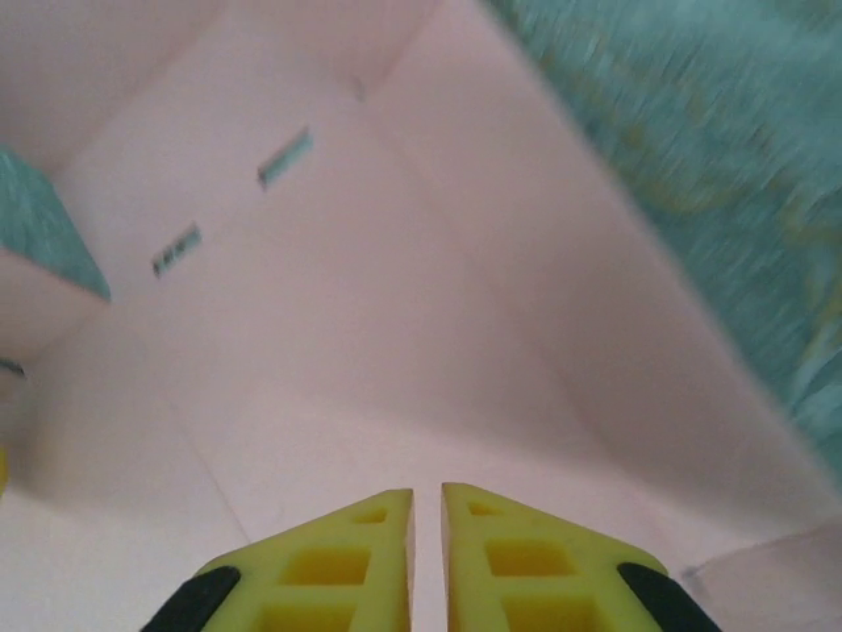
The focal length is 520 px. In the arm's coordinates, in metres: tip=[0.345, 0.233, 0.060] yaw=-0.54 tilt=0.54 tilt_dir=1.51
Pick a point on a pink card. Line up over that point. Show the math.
Pink card: pixel (341, 341)
Where the gripper would land: (471, 456)
Error right in the image ≈ -0.035 m
Error up in the image ≈ 0.031 m
Image right, in the arm's axes = (cos(yaw), sin(yaw)) = (cos(-0.54), sin(-0.54)) = (0.858, -0.514)
Image up, in the arm's axes = (-sin(yaw), cos(yaw)) = (0.514, 0.858)
Move = error right · image right + error up · image up = -0.035 · (0.858, -0.514) + 0.031 · (0.514, 0.858) = (-0.014, 0.045) m
Goal = tip + move = (0.345, 0.233) + (-0.014, 0.045) = (0.331, 0.278) m
Distance to move = √((-0.014)² + 0.045²) = 0.047 m
Lined up already (within 0.02 m)? 0.047 ≥ 0.02, so no
